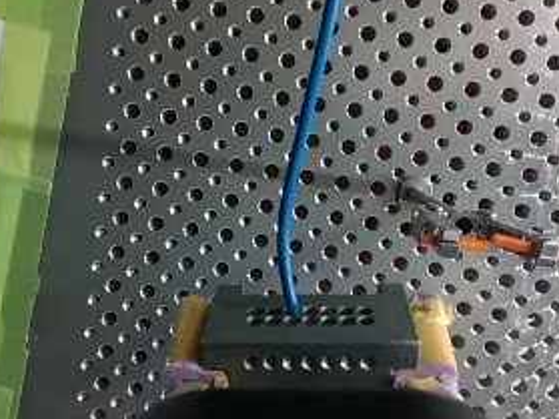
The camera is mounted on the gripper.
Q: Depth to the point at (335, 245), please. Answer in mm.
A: 337 mm
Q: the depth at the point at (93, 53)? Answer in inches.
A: 13.2 in
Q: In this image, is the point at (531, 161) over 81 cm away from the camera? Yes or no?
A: No
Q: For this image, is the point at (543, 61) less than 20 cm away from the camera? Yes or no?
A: No
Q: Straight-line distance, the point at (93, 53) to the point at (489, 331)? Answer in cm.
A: 26.8 cm
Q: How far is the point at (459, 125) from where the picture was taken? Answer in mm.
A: 334 mm
